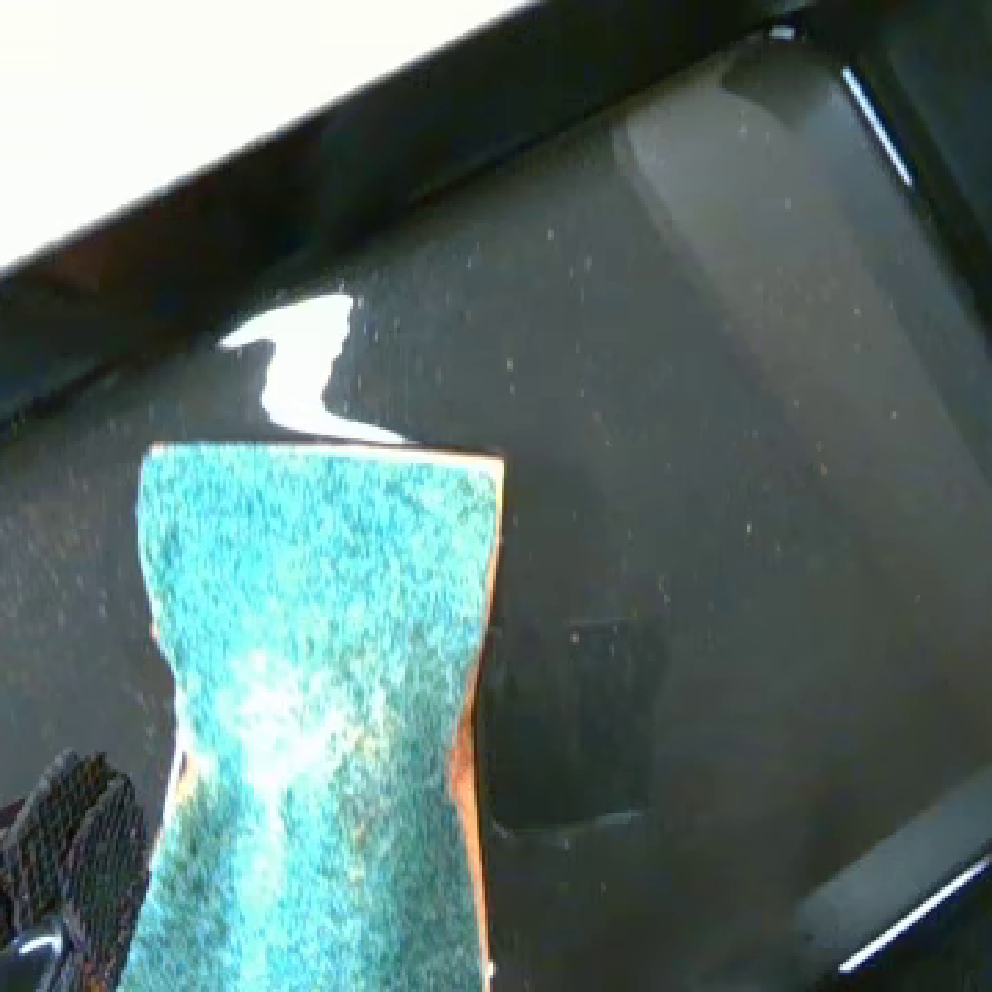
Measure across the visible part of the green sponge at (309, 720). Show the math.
Physical span ≈ 4.4 cm
Edges: (177, 717), (469, 725)
Span in pixels = √((469 − 177)² + (725 − 717)²) = 292 px
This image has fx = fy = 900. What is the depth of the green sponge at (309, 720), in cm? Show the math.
Distance from the camera = focal length × physical span ÷ span in pixels = 900 × 4.4 ÷ 292 = 13.6 cm
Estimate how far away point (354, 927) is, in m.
0.13
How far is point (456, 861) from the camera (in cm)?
14.2
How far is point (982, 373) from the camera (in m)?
0.19
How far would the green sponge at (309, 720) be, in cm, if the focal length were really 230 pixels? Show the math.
Distance from the camera = focal length × physical span ÷ span in pixels = 230 × 4.4 ÷ 292 = 3.5 cm
